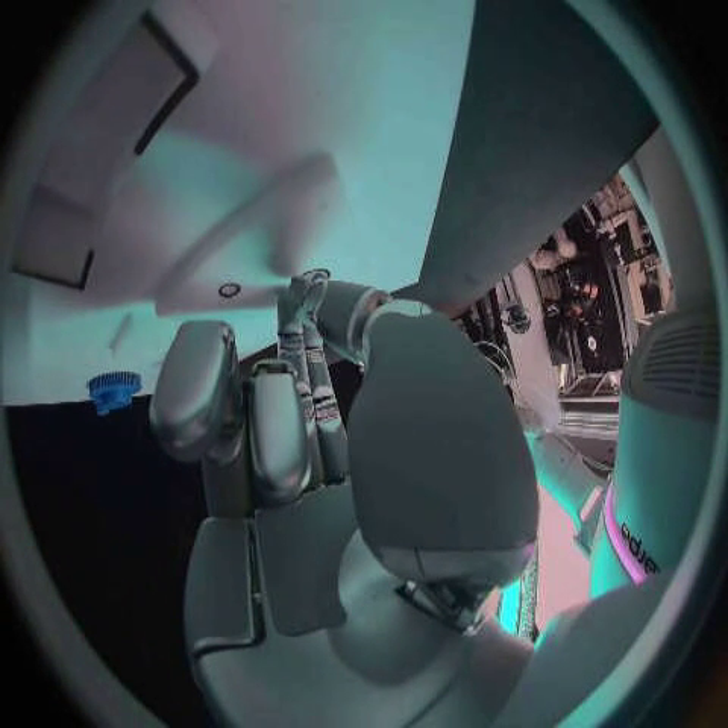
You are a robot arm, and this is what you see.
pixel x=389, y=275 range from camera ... 17 cm
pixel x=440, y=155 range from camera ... 7 cm
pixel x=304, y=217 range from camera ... 8 cm
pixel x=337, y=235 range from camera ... 10 cm
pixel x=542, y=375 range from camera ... 192 cm
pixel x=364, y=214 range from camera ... 9 cm
